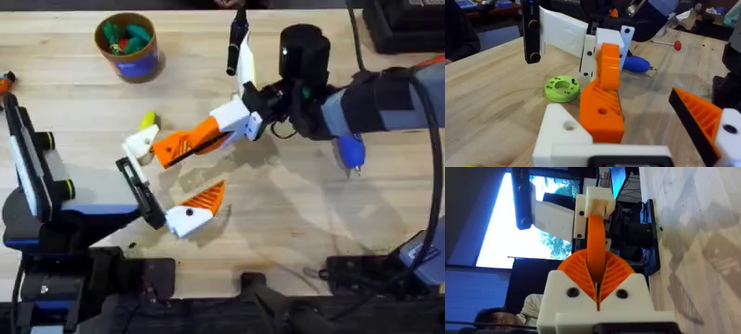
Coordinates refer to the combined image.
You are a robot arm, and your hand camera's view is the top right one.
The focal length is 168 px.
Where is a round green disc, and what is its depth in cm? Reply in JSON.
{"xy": [562, 88], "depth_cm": 44.3}
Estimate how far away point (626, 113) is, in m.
0.39
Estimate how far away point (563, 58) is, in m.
0.57
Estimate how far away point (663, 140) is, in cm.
33.5
